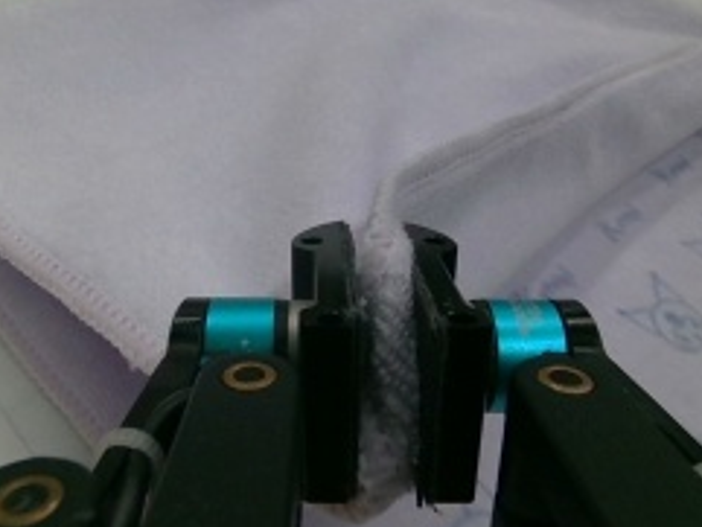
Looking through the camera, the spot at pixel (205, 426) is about 6.3 cm away.
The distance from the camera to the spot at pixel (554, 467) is 6.4 cm.
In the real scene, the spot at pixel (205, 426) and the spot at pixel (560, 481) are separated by 3.5 cm, point to point.
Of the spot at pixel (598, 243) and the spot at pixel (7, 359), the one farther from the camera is the spot at pixel (598, 243).
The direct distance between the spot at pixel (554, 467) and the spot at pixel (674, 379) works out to 14.5 cm.
